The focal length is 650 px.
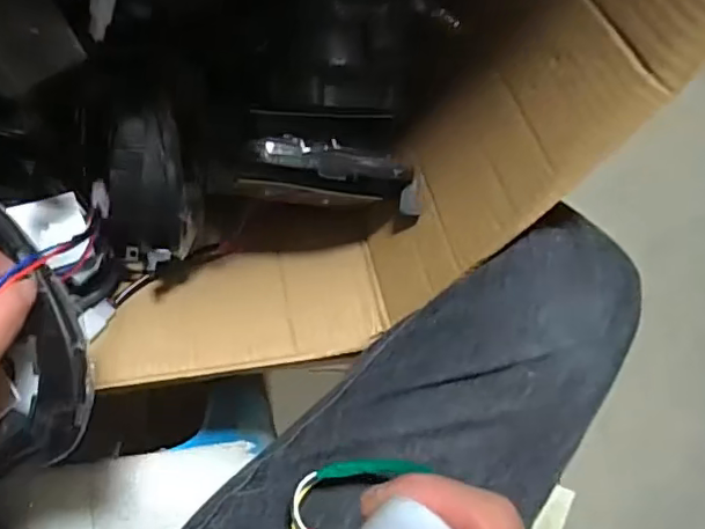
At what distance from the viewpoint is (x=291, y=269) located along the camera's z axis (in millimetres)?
488

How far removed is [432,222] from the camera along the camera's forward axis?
0.43 m

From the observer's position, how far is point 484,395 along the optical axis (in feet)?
1.23

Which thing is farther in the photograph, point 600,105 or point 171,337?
point 171,337

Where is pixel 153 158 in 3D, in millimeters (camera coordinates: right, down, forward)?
(-129, -69, 400)

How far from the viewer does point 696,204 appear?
99.4 centimetres

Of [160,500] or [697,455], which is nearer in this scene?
[160,500]

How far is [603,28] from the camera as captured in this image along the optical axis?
0.34 m

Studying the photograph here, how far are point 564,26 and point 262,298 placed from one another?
25.7 cm

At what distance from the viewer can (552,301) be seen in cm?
37.7

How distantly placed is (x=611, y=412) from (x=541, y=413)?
589 mm

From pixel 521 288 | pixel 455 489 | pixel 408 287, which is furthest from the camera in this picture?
pixel 408 287

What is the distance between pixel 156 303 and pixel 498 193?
24.6 cm

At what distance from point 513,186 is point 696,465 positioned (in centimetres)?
77.0

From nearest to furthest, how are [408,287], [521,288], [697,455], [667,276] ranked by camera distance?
[521,288], [408,287], [667,276], [697,455]

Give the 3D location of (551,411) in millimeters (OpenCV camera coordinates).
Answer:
(101, 77, 372)

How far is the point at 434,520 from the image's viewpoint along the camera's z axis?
0.17 metres

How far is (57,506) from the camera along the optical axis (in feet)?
1.39

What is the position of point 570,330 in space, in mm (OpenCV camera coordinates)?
(110, 34, 372)

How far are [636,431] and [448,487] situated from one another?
0.83m

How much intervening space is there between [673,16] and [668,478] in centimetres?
81.0

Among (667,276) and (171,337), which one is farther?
(667,276)

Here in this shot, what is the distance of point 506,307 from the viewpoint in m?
0.38
